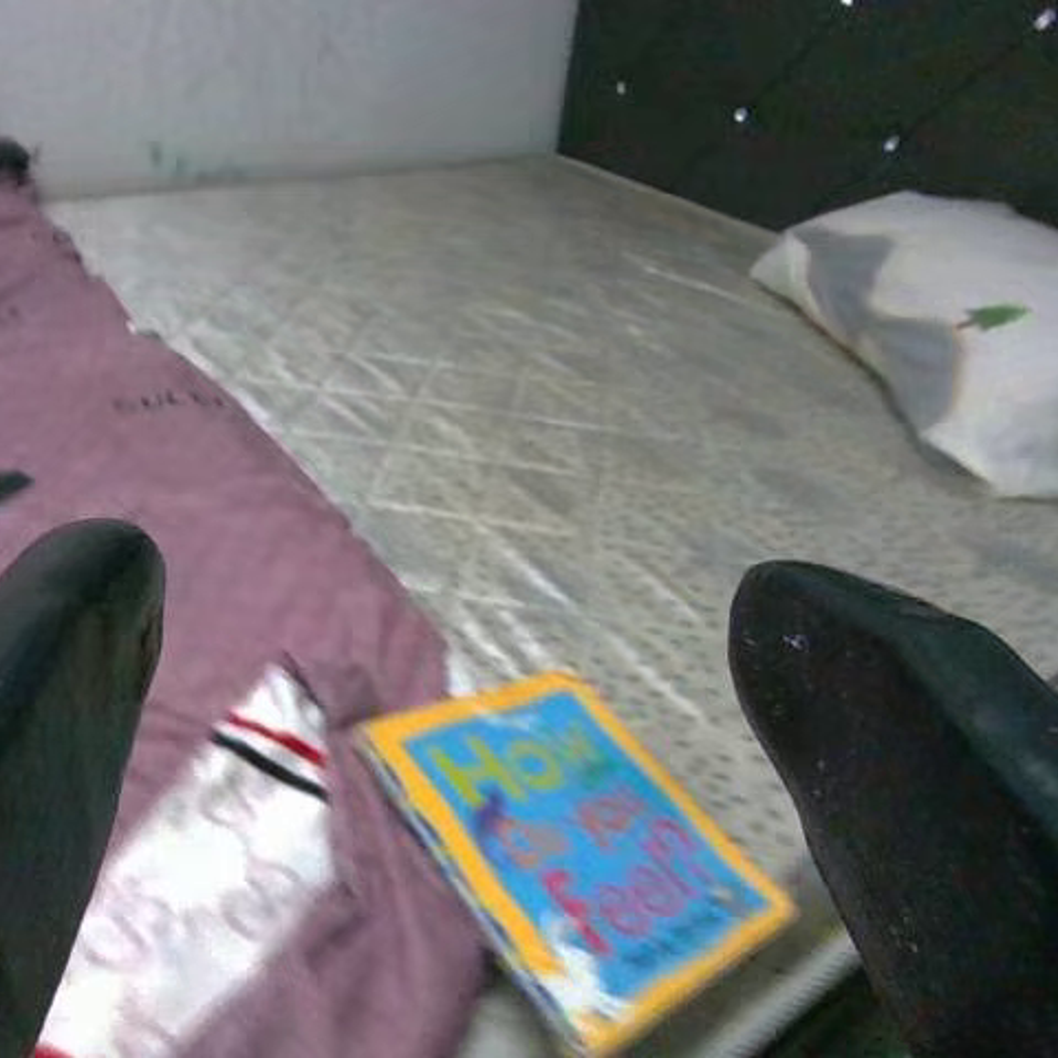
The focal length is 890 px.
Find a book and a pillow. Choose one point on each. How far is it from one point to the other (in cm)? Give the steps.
Book: pixel (605, 887), depth ≈ 42.5 cm
Pillow: pixel (964, 298), depth ≈ 90.4 cm
Difference across the image ≈ 62.7 cm
Depth difference = 90.4 - 42.5 = 47.9 cm
Distance = sqrt(difference across the image^2 + depth difference^2) = sqrt(62.7^2 + 47.9^2) = 78.9 cm
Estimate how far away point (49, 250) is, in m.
1.047
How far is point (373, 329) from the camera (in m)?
1.020
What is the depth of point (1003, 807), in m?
0.061
